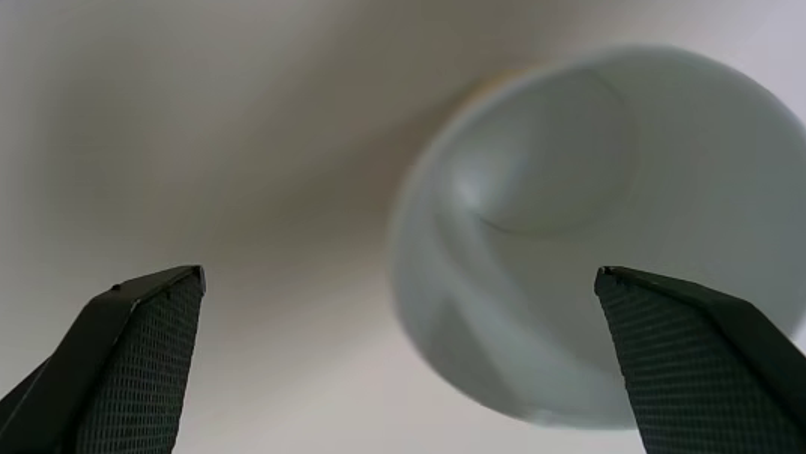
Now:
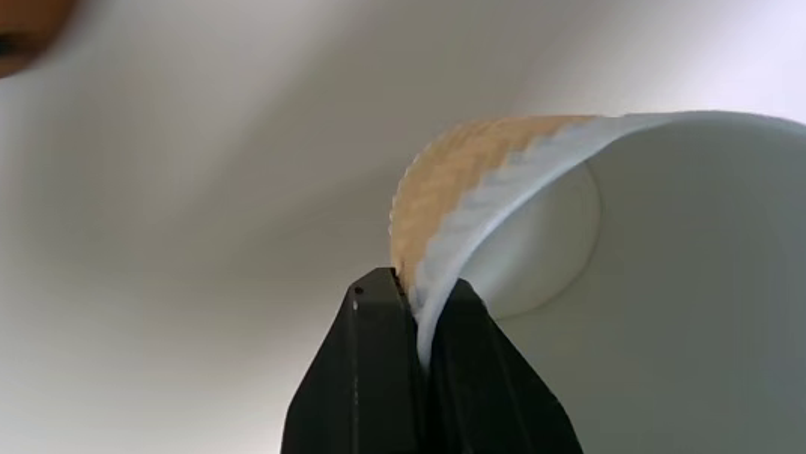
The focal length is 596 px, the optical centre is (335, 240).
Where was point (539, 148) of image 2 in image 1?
moved
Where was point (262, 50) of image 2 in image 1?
out of view
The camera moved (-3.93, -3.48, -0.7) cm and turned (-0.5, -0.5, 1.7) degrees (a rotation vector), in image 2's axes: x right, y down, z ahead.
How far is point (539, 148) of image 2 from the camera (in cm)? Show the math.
Same point in image 1: it moved, so can't triangulate
Estimated depth ≈ 7.1 cm
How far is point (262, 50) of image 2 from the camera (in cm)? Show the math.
Same point in image 1: out of view, so can't triangulate
Estimated depth ≈ 19.9 cm
